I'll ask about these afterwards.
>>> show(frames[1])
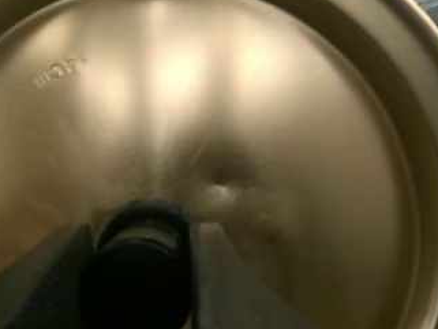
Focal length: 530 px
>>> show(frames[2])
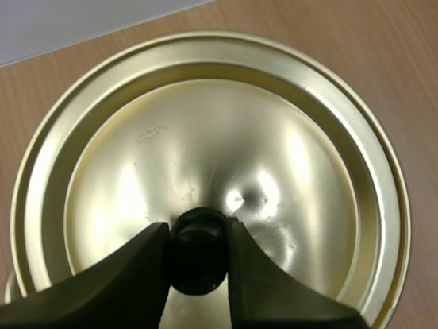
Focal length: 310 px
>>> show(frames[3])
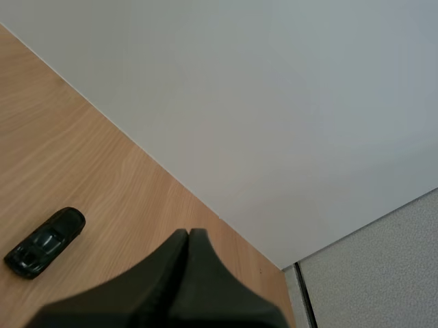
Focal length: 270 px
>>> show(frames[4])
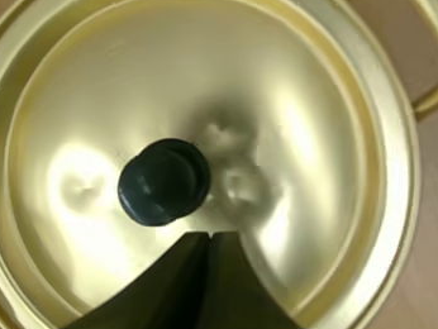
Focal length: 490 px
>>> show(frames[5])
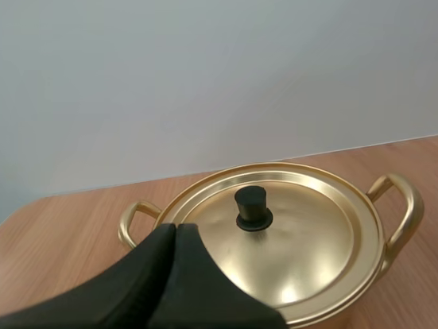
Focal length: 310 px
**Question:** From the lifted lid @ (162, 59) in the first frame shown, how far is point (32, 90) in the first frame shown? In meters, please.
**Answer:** 0.040 meters or so.

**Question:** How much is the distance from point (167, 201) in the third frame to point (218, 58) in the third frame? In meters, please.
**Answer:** Roughly 0.216 meters in a straight line.

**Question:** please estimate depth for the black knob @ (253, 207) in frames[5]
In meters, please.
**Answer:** The black knob @ (253, 207) in frames[5] sits about 0.216 meters away.

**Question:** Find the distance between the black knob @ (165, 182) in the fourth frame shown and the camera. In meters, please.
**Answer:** Approximately 0.149 meters.

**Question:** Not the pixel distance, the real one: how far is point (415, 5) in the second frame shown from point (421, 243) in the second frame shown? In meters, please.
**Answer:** Best guess: 0.237 meters.

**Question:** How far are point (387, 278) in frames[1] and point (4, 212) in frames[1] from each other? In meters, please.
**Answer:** Roughly 0.114 meters in a straight line.

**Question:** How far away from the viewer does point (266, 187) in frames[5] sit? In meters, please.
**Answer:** It's 0.273 meters away.

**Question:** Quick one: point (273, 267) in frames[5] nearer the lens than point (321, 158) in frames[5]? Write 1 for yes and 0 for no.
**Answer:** 1

